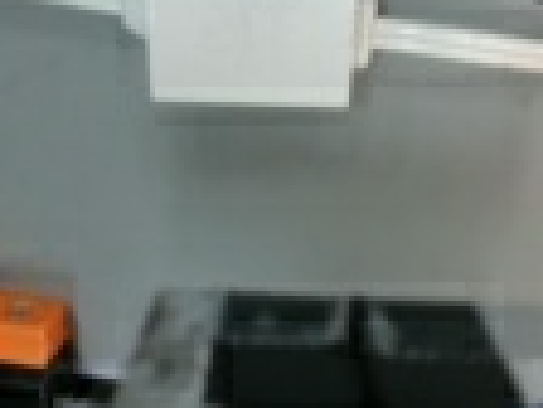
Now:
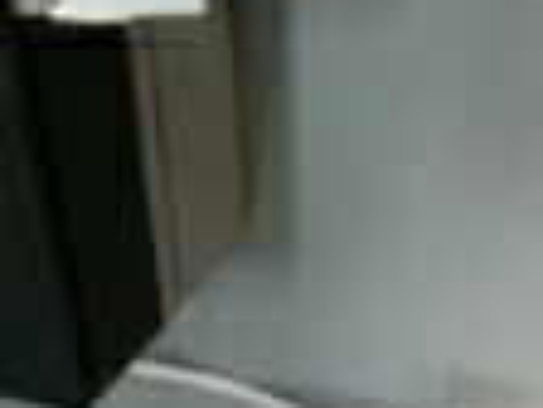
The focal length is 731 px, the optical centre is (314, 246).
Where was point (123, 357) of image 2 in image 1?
out of view
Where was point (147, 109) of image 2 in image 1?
out of view
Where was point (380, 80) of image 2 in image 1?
out of view
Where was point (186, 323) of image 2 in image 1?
out of view
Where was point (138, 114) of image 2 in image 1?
out of view
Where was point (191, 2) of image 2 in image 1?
out of view
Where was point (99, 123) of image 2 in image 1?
out of view
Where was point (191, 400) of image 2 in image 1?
out of view
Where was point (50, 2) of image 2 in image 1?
out of view
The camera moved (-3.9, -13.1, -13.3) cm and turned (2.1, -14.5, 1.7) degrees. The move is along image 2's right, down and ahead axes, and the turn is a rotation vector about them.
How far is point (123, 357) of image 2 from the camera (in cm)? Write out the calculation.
Same point in image 1: out of view, so can't triangulate
Estimated depth ≈ 22.3 cm
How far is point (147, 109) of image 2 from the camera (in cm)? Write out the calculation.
Same point in image 1: out of view, so can't triangulate
Estimated depth ≈ 21.5 cm
